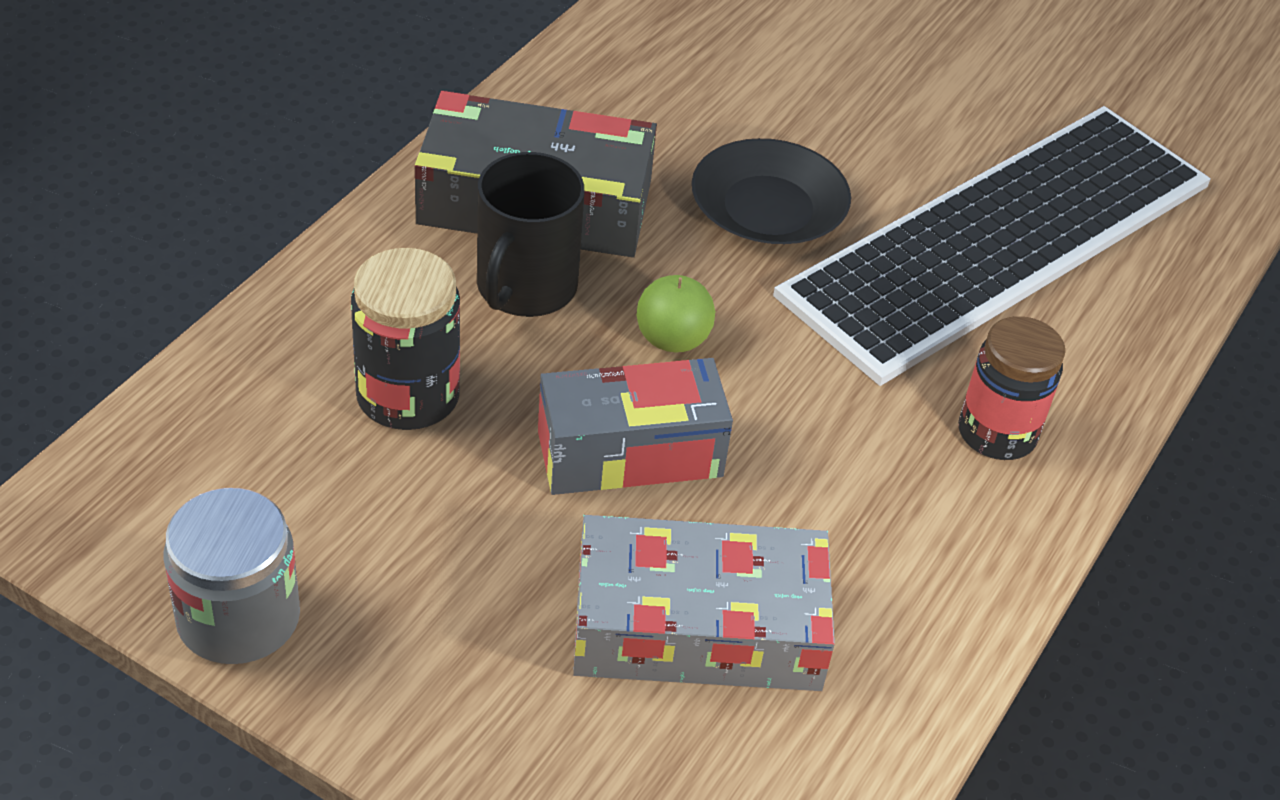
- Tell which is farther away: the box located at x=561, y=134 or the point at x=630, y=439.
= box located at x=561, y=134
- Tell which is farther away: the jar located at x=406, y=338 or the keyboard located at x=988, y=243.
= keyboard
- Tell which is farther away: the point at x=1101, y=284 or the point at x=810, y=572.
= point at x=1101, y=284
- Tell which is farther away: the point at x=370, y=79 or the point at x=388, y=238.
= point at x=370, y=79
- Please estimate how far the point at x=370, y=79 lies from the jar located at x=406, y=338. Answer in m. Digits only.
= 1.47
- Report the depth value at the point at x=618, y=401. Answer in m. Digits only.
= 1.39
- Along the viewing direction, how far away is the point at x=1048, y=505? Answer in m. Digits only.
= 1.44
